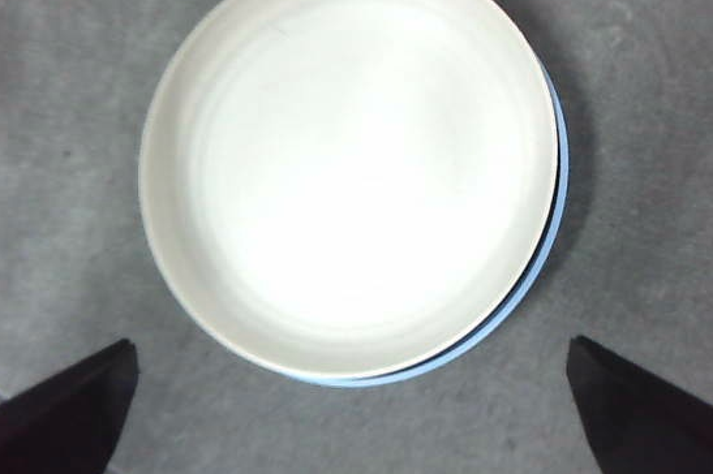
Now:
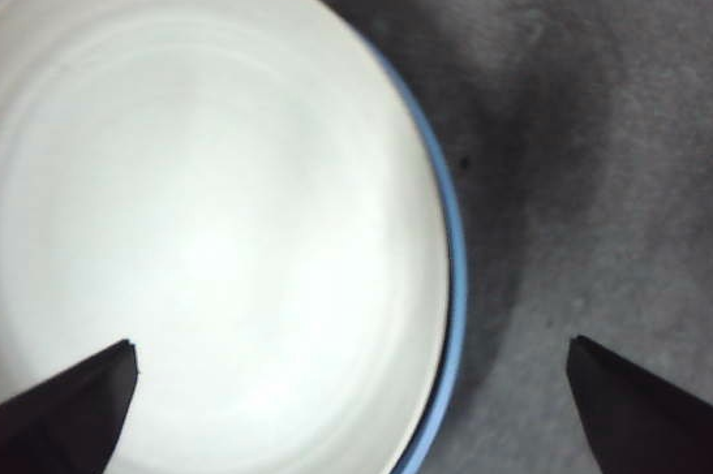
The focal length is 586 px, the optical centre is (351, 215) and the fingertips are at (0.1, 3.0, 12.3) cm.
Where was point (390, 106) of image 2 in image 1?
[537, 83]
